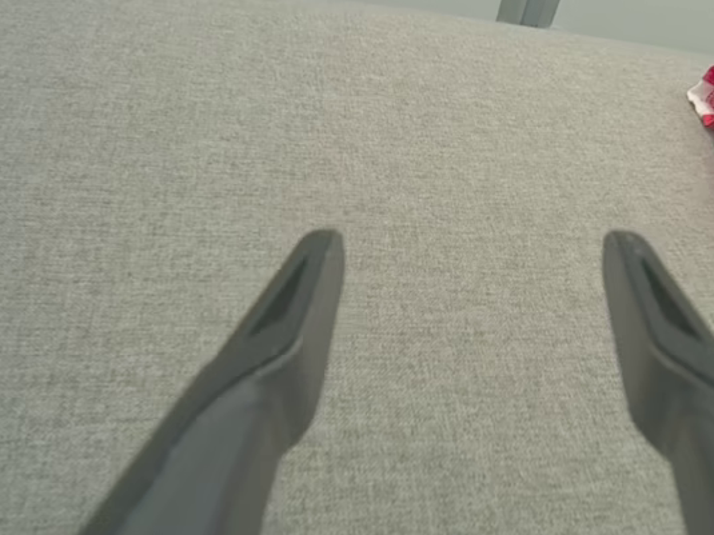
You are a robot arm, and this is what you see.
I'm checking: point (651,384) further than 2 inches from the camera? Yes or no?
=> Yes.
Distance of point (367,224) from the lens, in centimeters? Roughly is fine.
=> 23 centimeters.
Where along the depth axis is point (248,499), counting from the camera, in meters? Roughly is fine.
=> 0.07 meters.
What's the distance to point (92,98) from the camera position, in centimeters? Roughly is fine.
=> 26 centimeters.
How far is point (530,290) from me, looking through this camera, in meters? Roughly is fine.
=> 0.21 meters.
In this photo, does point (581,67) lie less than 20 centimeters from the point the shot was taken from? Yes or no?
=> No.
